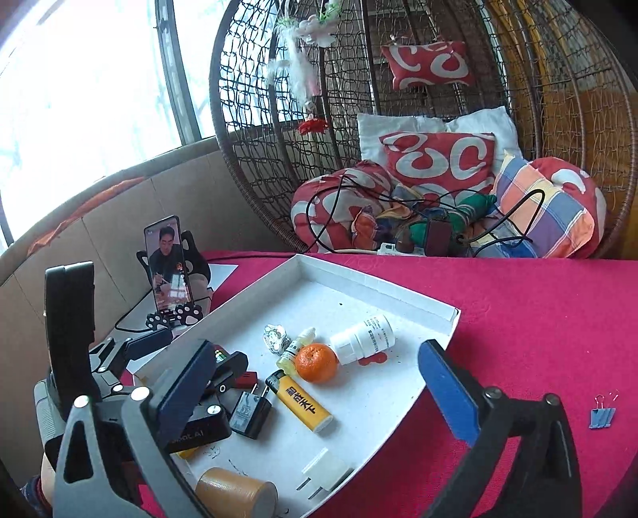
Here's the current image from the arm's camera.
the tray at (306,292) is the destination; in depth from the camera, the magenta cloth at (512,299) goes farther
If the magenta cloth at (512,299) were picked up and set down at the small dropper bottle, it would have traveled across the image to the left.
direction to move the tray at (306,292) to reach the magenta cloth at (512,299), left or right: right
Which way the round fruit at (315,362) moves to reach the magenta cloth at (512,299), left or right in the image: right.
